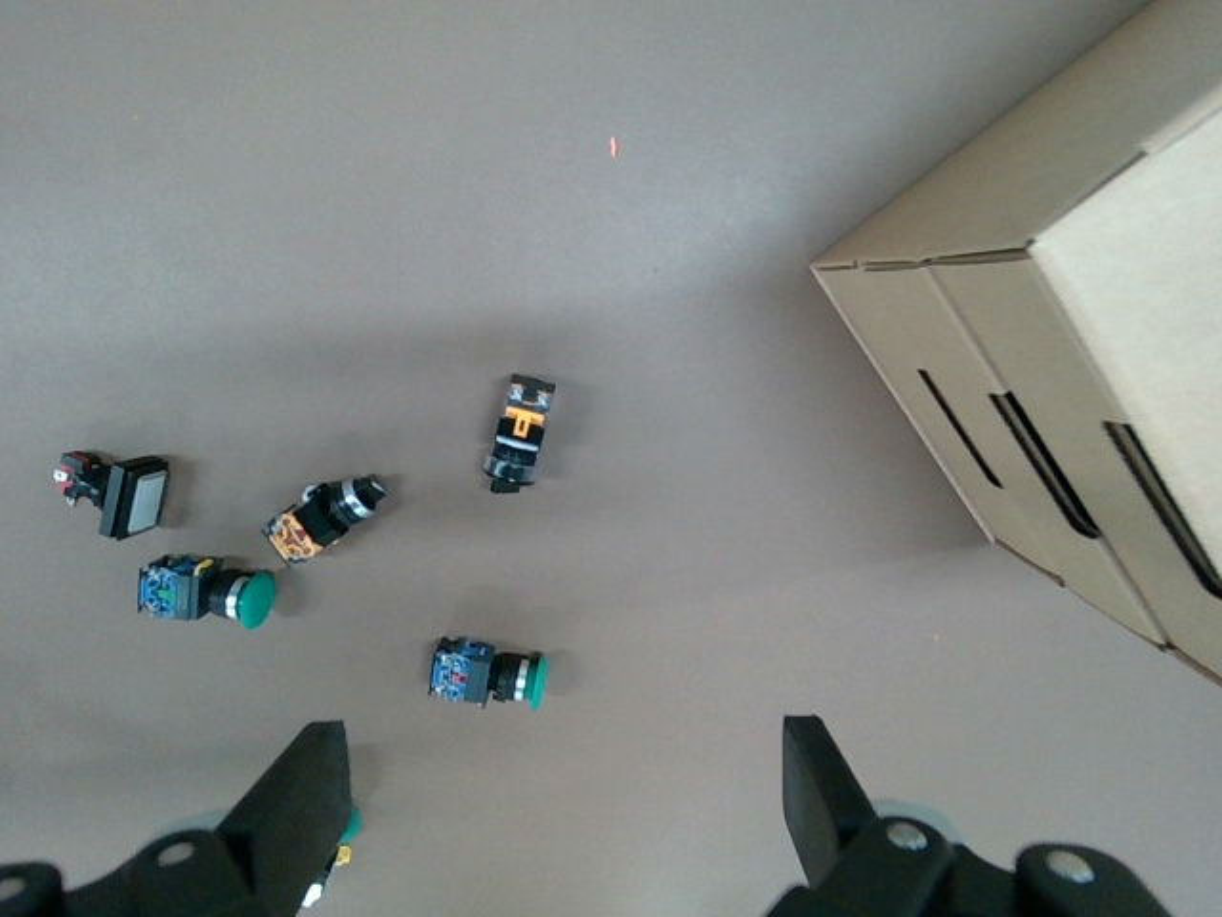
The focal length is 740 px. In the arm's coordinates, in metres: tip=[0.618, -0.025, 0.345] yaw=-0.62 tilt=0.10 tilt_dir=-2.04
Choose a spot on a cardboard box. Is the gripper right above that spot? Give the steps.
Cardboard box: pixel (1028, 297)
Where the gripper would land: (585, 439)
Offset right in the image ≈ 0.161 m
Offset up in the image ≈ 0.091 m
Image right, in the arm's axes = (cos(yaw), sin(yaw)) = (cos(-0.62), sin(-0.62)) = (0.814, -0.581)
Image up, in the arm's axes = (-sin(yaw), cos(yaw)) = (0.581, 0.814)
Move = offset right × image right + offset up × image up = 0.161 × (0.814, -0.581) + 0.091 × (0.581, 0.814) = (0.184, -0.019) m
Target = tip + move = (0.618, -0.025) + (0.184, -0.019) = (0.802, -0.044) m
Distance to move = √(0.184² + (-0.019)²) = 0.185 m
Lined up (within 0.02 m)? 0.185 ≥ 0.02, so no
